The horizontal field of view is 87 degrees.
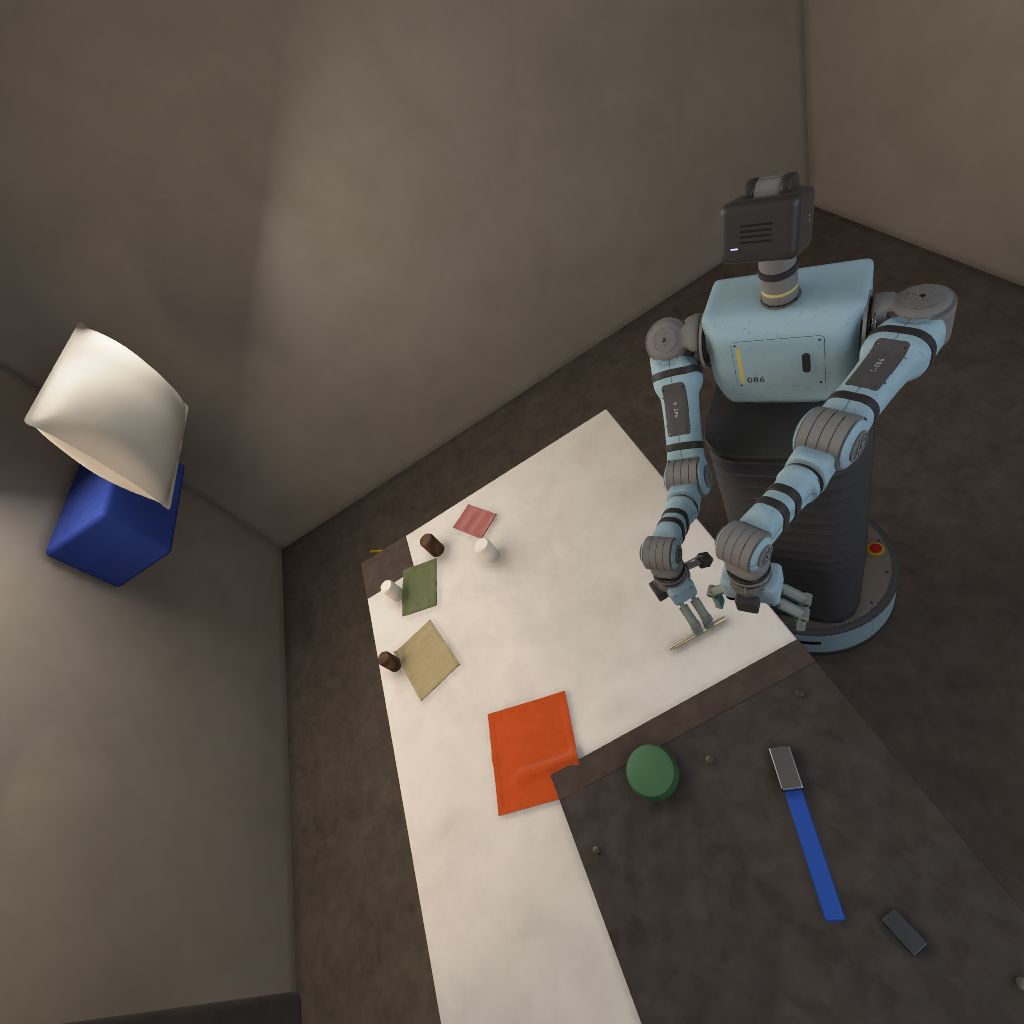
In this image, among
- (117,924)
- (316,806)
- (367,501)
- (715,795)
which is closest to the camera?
(715,795)

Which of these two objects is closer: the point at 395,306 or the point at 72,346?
the point at 72,346

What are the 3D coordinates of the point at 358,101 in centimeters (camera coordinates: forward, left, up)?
(215.6, 61.4, 164.3)

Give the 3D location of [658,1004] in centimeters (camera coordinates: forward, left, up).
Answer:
(95.6, -26.0, -87.4)

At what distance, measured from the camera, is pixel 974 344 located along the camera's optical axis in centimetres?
219.4

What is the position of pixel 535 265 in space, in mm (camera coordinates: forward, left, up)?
(2831, -124, 1296)

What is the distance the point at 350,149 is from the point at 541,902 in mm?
2692

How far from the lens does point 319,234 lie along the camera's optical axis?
2.42 meters

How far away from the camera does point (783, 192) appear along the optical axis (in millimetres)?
818

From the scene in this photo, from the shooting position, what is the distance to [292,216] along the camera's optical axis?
2343mm

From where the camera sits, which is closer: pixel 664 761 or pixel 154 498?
pixel 664 761

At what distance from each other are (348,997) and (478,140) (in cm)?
340.5

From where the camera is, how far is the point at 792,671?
1.15m

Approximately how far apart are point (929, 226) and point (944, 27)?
0.77 metres

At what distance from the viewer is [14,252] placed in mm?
2126

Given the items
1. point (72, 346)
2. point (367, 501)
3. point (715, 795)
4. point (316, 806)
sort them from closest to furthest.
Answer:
point (715, 795) → point (72, 346) → point (316, 806) → point (367, 501)

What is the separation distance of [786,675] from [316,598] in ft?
8.63

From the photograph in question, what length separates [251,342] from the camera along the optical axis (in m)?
2.63

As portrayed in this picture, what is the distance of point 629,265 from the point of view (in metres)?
3.00

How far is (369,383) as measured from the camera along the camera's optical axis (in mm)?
2973

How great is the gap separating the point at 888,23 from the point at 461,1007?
11.482ft

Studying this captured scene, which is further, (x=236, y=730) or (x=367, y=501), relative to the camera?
(x=367, y=501)

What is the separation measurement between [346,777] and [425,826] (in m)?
1.24
